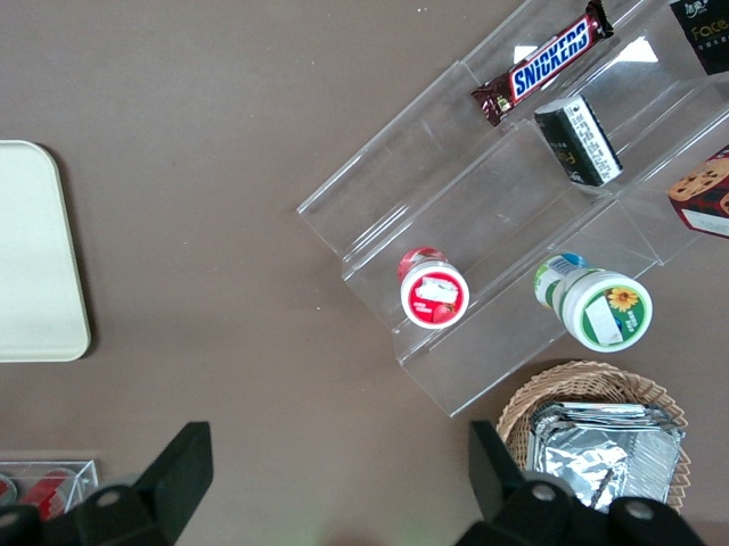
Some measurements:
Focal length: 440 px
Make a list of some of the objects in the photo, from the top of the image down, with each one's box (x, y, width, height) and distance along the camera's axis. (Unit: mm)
1. chocolate bar: [472, 0, 141, 126]; 436 mm
2. chocolate bar: [534, 96, 88, 91]; 349 mm
3. white plastic tray: [0, 141, 90, 221]; 539 mm
4. red cookie box: [667, 144, 62, 95]; 318 mm
5. white green plastic jar: [534, 254, 119, 99]; 292 mm
6. round wicker basket: [497, 361, 193, 151]; 551 mm
7. silver foil package: [527, 402, 158, 110]; 498 mm
8. clear plastic container: [0, 460, 99, 52]; 581 mm
9. red can: [19, 469, 57, 52]; 554 mm

